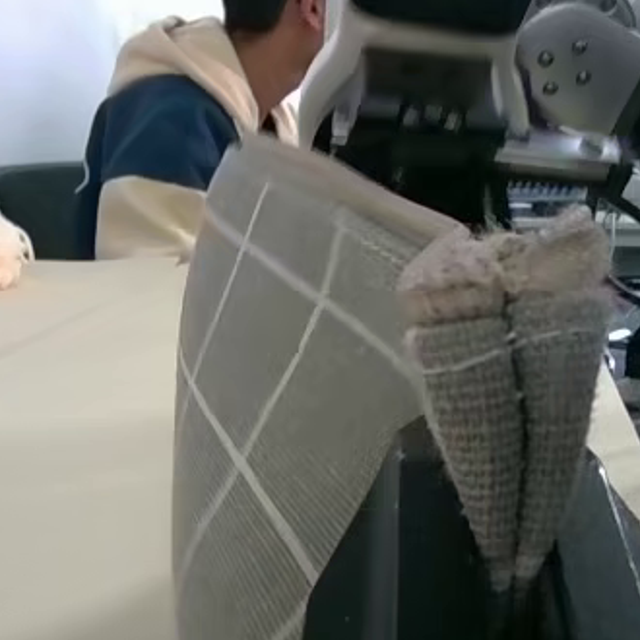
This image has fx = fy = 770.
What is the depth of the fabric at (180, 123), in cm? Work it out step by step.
True span ≈ 27.8 cm
Edges: (79, 233), (238, 62)
Span in pixels = √((238 − 79)² + (233 − 62)²) = 233 px
Distance from the camera = focal length × true span ÷ span in pixels = 770 × 27.8 ÷ 233 = 91.9 cm
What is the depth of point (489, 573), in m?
0.064
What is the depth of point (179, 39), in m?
0.894
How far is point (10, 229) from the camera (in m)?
0.644
